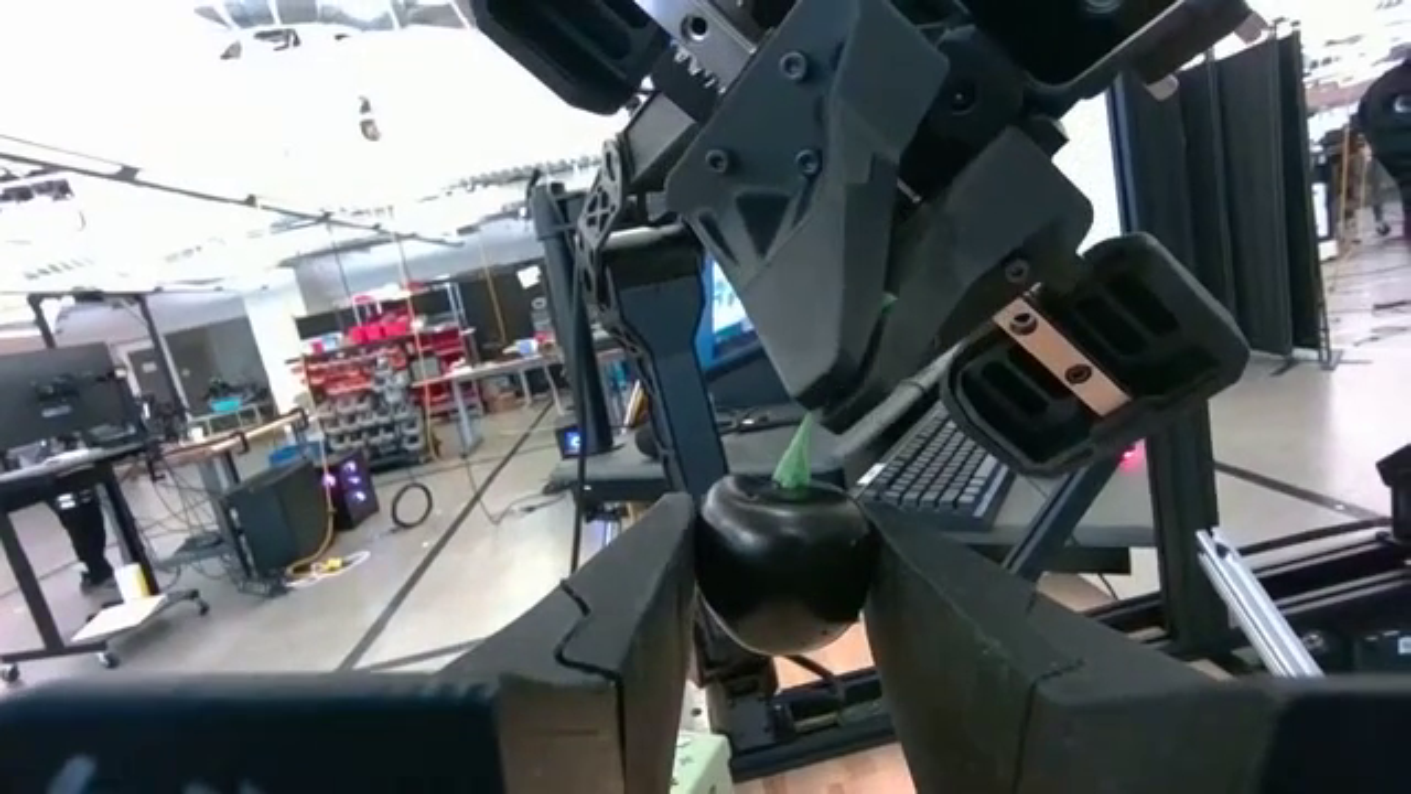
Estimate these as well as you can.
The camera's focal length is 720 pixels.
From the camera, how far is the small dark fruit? Roughly 8.6 cm.
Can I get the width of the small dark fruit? Roughly 2.3 cm.
